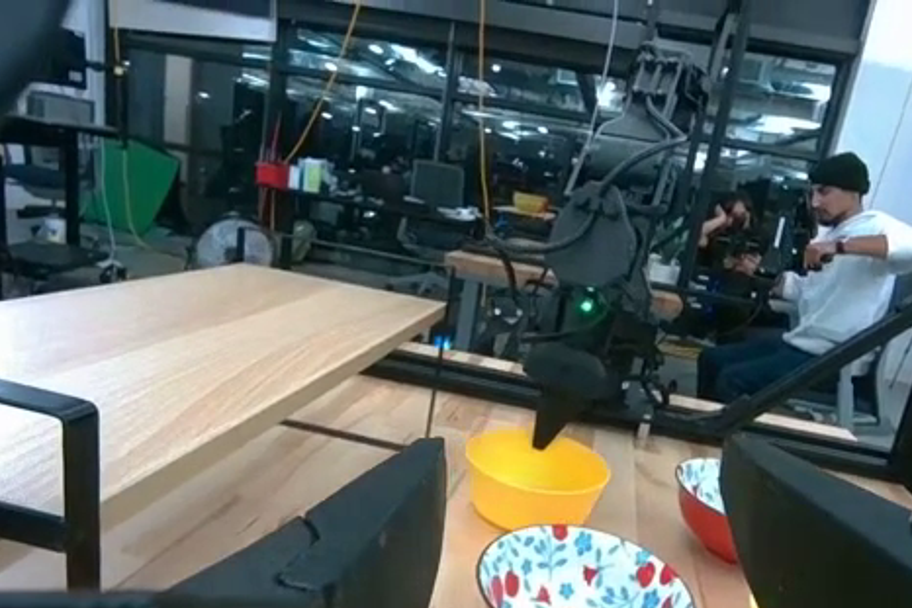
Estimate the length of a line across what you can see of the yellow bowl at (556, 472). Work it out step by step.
Physical size ≈ 11.7 cm
Opposite edges: (472, 481), (609, 472)
Apparent size = √((609 − 472)² + (481 − 472)²) = 137 px
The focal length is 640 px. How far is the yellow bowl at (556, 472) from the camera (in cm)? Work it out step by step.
Distance = focal length × physical size ÷ apparent size = 640 × 11.7 ÷ 137 = 54.7 cm
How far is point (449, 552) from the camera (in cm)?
45.2
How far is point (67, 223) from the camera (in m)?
3.819
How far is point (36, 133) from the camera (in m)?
3.620
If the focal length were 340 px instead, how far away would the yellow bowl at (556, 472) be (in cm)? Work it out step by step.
Distance = focal length × physical size ÷ apparent size = 340 × 11.7 ÷ 137 = 29.0 cm
